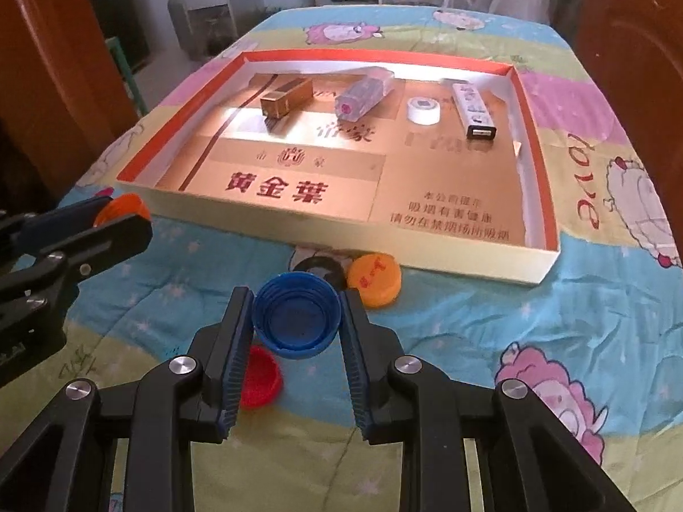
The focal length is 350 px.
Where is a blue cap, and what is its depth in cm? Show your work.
Position in the image: (296, 323)
Edge pixels: (297, 271), (297, 359)
Span in the image = 359 - 271 = 88 px
True span: about 3.0 cm
Depth = focal length * true span / span in the image = 350 * 3.0 / 88 = 11.9 cm
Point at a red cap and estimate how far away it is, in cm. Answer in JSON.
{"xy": [262, 376], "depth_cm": 15.5}
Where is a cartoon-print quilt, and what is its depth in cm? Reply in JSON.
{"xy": [562, 329], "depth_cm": 14.3}
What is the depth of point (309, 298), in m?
0.120
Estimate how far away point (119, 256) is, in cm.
13.7
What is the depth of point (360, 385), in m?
0.077
